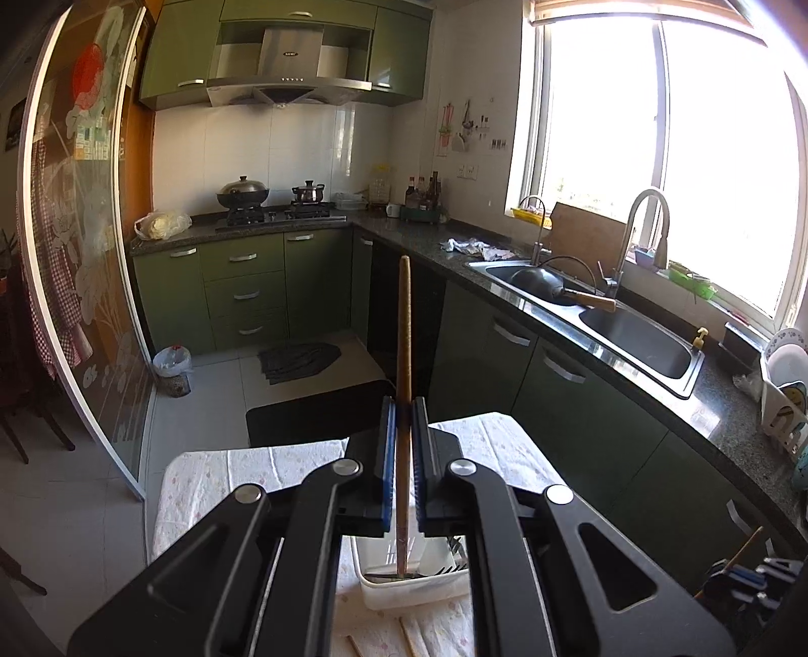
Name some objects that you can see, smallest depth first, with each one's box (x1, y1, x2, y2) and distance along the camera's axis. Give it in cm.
1. white plastic basket: [350, 527, 470, 611], 17.6 cm
2. stainless steel sink: [468, 261, 704, 399], 73.0 cm
3. silver faucet: [598, 186, 670, 298], 84.5 cm
4. black wok: [510, 267, 616, 312], 93.3 cm
5. wooden cutting board: [547, 202, 625, 283], 102.2 cm
6. small trash bin: [153, 345, 191, 397], 131.9 cm
7. black cooking pot: [217, 176, 269, 208], 143.6 cm
8. black floor mat: [246, 380, 395, 447], 146.2 cm
9. black floor mat: [258, 343, 341, 385], 175.7 cm
10. green plastic basket: [400, 207, 440, 223], 176.2 cm

